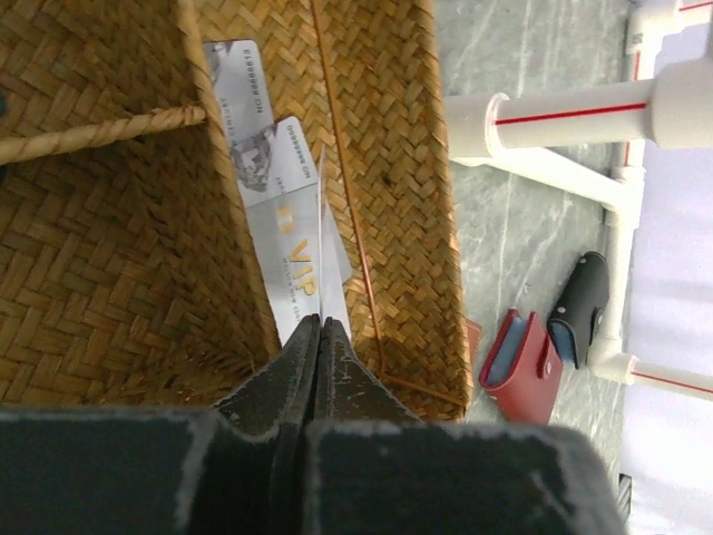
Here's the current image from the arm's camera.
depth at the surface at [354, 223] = 24.4 cm
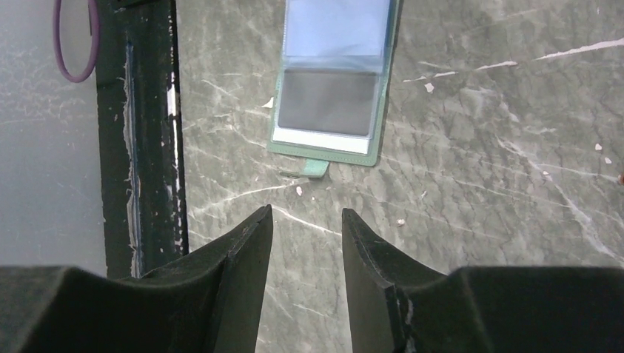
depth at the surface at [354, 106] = 26.8 cm
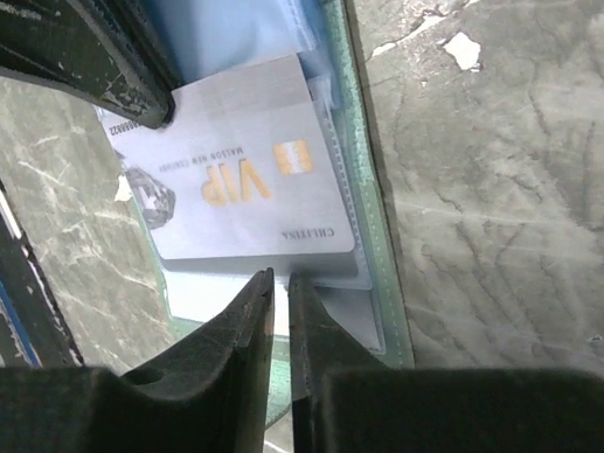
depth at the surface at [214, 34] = 13.5 cm
